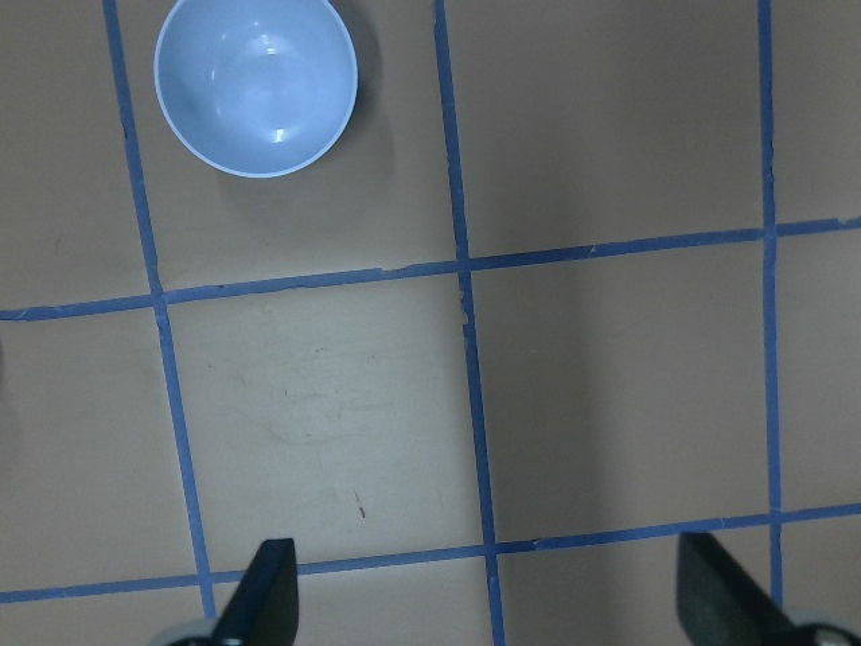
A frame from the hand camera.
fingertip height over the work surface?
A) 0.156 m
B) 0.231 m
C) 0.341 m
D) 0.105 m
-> C
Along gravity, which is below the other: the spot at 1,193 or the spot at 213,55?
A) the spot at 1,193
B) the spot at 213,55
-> A
